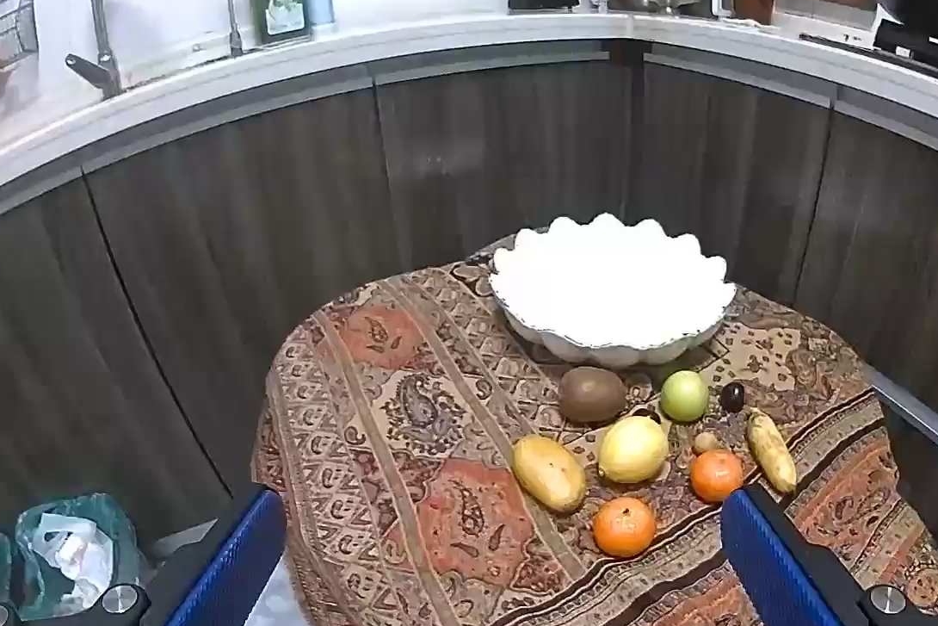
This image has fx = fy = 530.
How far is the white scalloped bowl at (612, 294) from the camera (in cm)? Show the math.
Physical size ≈ 27.6 cm
Edge pixels: (491, 275), (727, 306)
Apparent size = √((727 - 491)² + (306 - 275)²) = 238 px
Distance from the camera = focal length × physical size / apparent size = 530 × 27.6 / 238 = 61.5 cm
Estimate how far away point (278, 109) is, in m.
0.582
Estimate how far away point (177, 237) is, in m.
0.592
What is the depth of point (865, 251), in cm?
55.7
